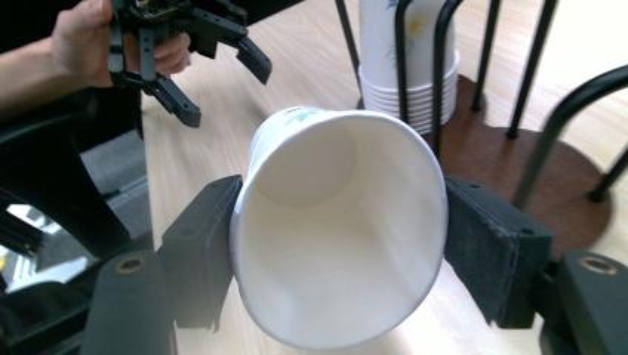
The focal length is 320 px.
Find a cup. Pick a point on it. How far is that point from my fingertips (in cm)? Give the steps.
Where the fingertips would meet: at (338, 201), depth ≈ 11.2 cm
Cup: at (338, 219), depth ≈ 14.9 cm
Ahead = object depth − fingertip depth = 14.9 − 11.2 = 3.7 cm
Right of the fingertips ≈ 0.3 cm
Down from the fingertips ≈ 1.1 cm
Straight-line distance = √(ahead² + right² + down²) = √(3.7² + 0.3² + 1.1²) = 3.9 cm
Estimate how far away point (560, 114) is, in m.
0.104
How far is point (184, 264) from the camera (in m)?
0.067
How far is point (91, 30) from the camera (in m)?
0.249
